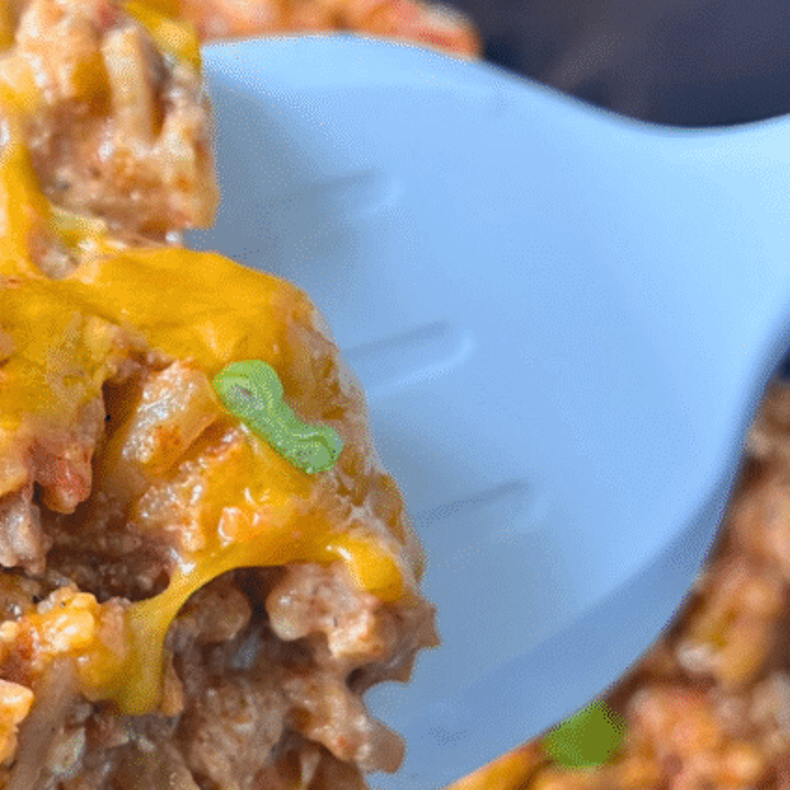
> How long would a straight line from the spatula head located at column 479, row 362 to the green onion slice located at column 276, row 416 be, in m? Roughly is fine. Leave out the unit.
0.06
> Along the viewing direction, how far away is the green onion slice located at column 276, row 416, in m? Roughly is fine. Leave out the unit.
0.25
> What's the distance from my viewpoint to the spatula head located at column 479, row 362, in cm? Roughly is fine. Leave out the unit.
30
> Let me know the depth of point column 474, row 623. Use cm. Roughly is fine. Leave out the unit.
30
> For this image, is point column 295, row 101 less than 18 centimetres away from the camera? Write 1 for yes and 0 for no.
0
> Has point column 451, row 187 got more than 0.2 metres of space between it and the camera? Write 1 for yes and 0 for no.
1
